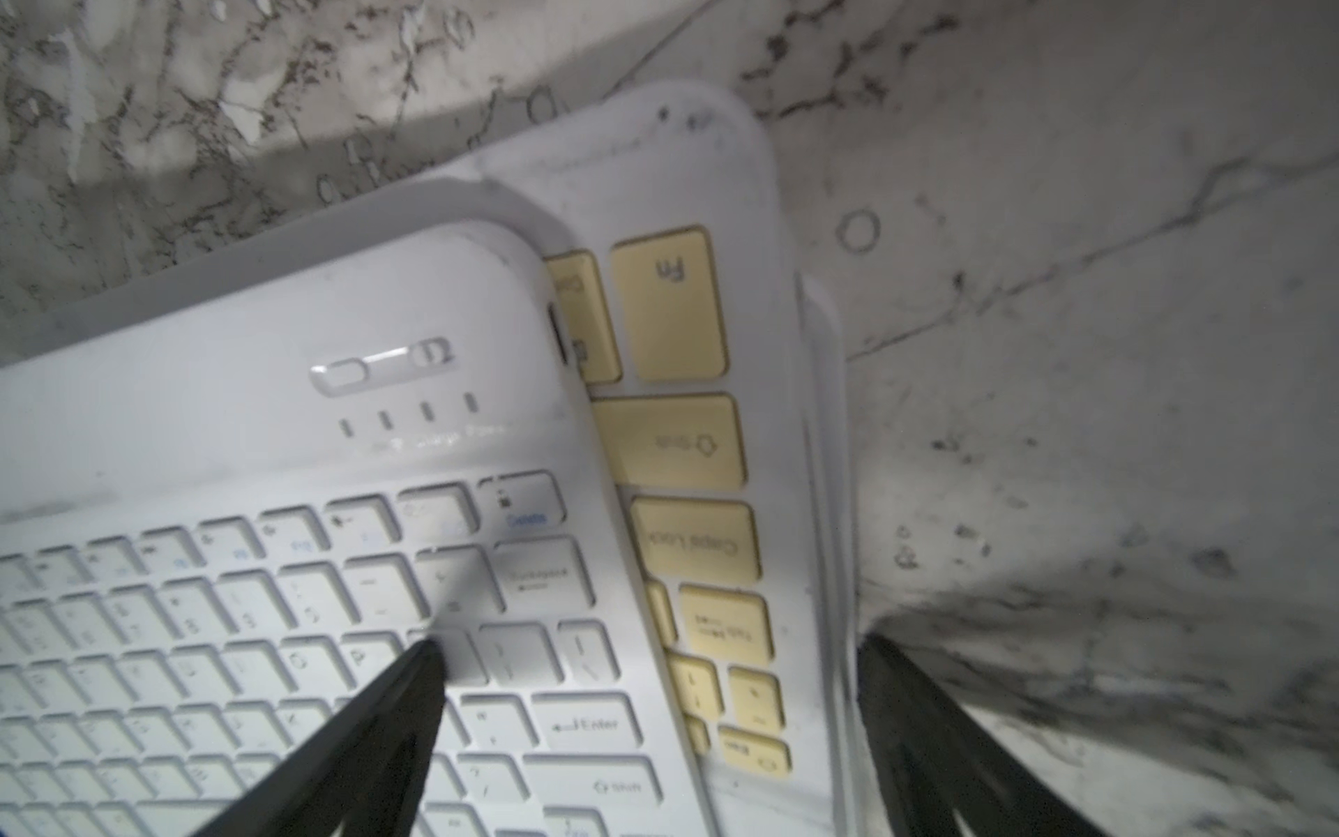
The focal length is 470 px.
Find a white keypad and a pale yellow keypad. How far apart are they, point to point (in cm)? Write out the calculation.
White keypad: at (253, 616), depth: about 10.5 cm
Pale yellow keypad: at (674, 304), depth: about 6.6 cm
Difference in the image plane: about 10.9 cm
Depth difference = 10.5 - 6.6 = 3.9 cm
Total distance = sqrt(difference in the image plane^2 + depth difference^2) = sqrt(10.9^2 + 3.9^2) = 11.6 cm
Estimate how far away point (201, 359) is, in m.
0.08
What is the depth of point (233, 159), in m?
0.11
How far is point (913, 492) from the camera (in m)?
0.08
